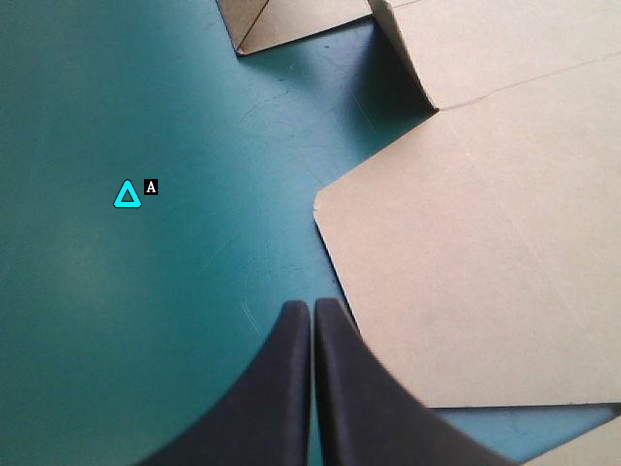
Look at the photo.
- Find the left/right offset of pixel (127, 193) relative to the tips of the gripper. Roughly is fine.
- Left by 105 mm
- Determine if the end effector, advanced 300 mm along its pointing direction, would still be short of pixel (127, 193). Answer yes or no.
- No
